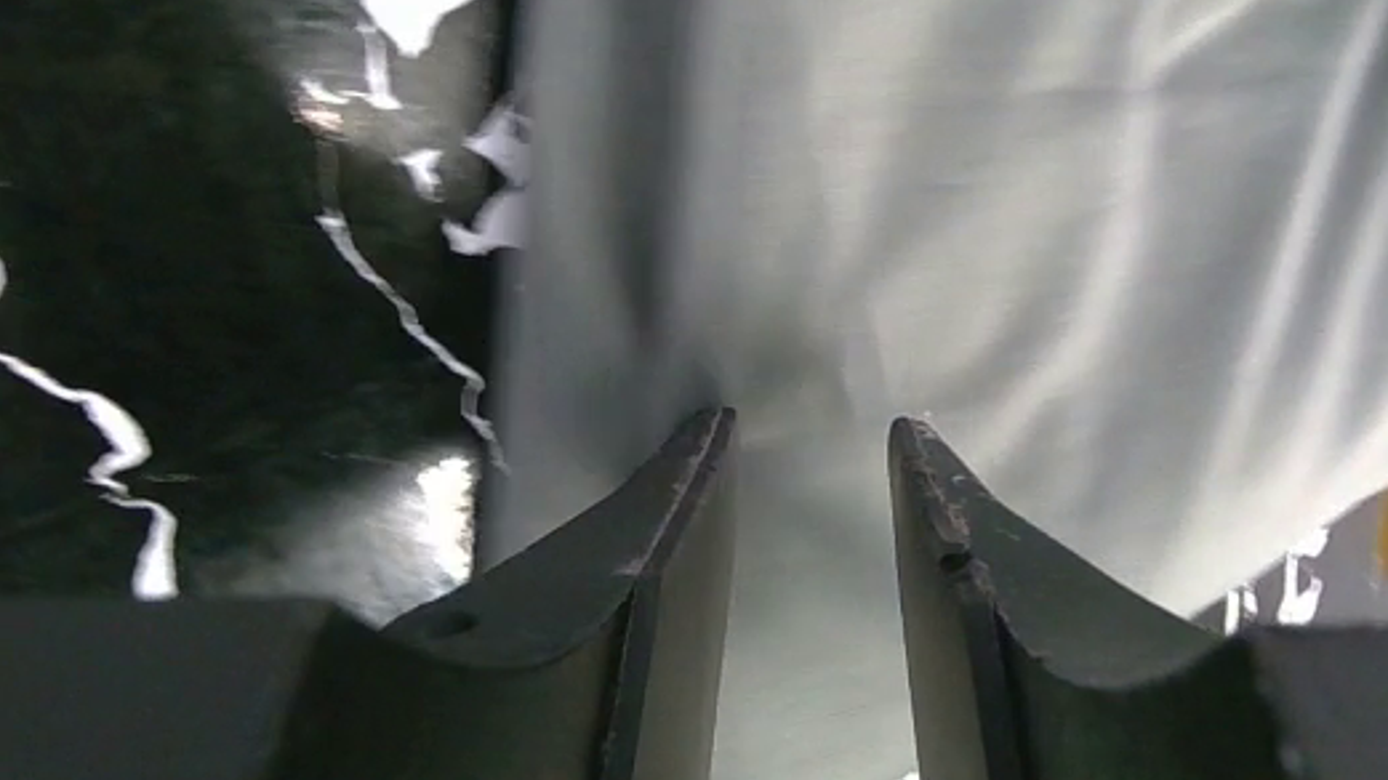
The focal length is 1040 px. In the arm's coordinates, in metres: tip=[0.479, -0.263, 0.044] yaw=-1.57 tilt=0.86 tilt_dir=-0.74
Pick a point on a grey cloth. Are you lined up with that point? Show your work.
Grey cloth: at (997, 78)
Going straight down, the gripper lands at: (719, 399)
Error right in the image ≈ 0.058 m
Error up in the image ≈ 0.050 m
Image right, in the arm's axes = (cos(yaw), sin(yaw)) = (cos(-1.57), sin(-1.57)) = (0.001, -1.000)
Image up, in the arm's axes = (-sin(yaw), cos(yaw)) = (1.000, 0.001)
Move = error right × image right + error up × image up = 0.058 × (0.001, -1.000) + 0.050 × (1.000, 0.001) = (0.050, -0.058) m
New position = tip + move = (0.479, -0.263) + (0.050, -0.058) = (0.529, -0.321) m
Distance to move = √(0.050² + (-0.058)²) = 0.077 m
Lined up (within 0.02 m)? 0.077 ≥ 0.02, so no
